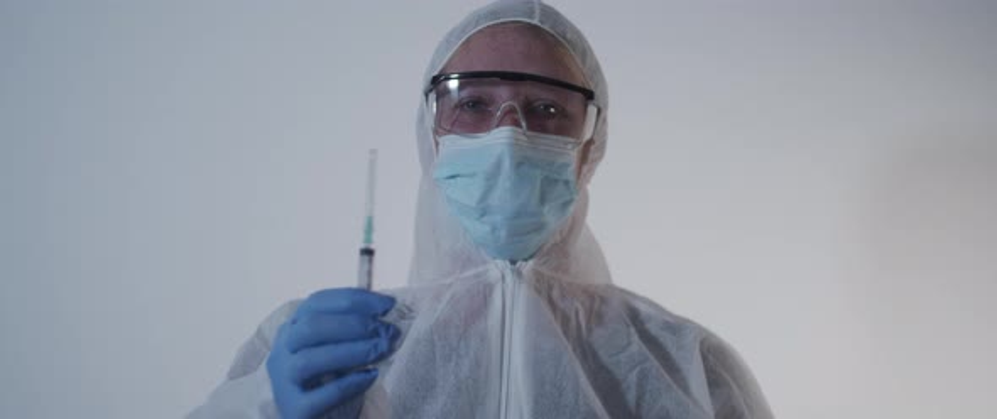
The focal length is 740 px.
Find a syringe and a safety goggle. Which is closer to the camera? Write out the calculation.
Syringe: at (367, 228), depth: about 55.8 cm
Safety goggle: at (509, 103), depth: about 65.2 cm
Comparison: 55.8 < 65.2
Closer: syringe
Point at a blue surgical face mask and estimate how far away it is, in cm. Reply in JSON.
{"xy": [507, 186], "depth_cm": 62.7}
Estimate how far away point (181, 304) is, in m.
0.91
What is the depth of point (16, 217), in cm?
86.9
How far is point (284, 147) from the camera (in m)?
0.97
